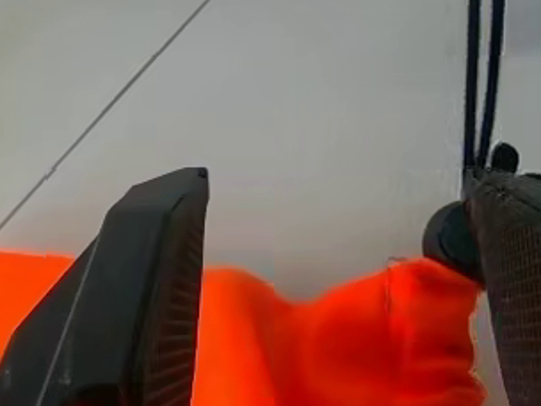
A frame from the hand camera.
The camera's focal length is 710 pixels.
Q1. Camera-to-spot at x=193, y=269 range?
[1] 3.5 inches [2] 7.3 inches
A1. 1

Q2. Camera-to-spot at x=255, y=351 range?
[1] 9.3 inches [2] 5.0 inches
A2. 2

Q3. Camera-to-spot at x=486, y=235 range?
[1] 4.1 inches [2] 2.3 inches [3] 7.3 inches
A3. 1

